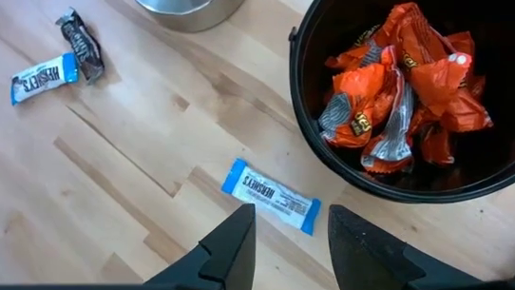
- Any idea how wide the candy at x=50, y=74 is (centimeters)? A rough figure will do.
- 3cm
- I want to know how far the candy at x=50, y=74 is from the camera. Measure in centimeters. A rough figure will do.
- 33cm
